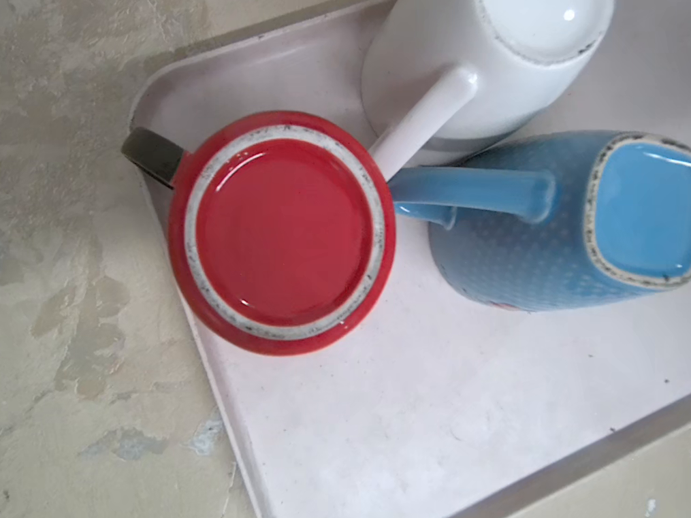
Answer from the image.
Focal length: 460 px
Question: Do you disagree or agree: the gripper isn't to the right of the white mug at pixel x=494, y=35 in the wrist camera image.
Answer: Agree.

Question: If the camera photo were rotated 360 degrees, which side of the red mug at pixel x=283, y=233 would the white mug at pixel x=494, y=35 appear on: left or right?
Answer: Right.

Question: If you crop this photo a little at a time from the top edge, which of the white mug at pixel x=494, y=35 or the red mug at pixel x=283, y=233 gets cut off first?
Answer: The white mug.

